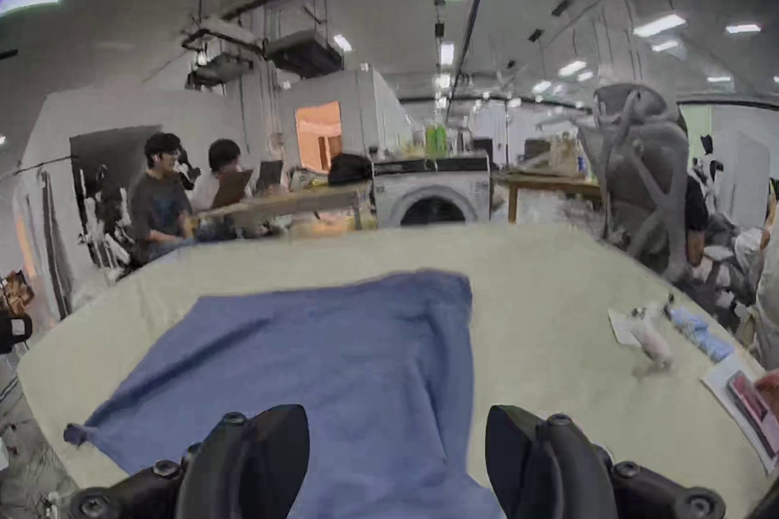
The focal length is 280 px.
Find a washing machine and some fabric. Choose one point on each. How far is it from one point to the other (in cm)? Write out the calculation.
Washing machine: at (443, 189), depth ≈ 131.0 cm
Fabric: at (375, 360), depth ≈ 37.1 cm
Gap across the image ≈ 64.3 cm
Depth gap = 131.0 - 37.1 = 93.9 cm
Straight-line distance = sqrt(gap across the image^2 + depth gap^2) = sqrt(64.3^2 + 93.9^2) = 113.8 cm
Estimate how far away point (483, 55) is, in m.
5.79
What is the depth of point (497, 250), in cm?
76.2
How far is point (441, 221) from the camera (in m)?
1.41
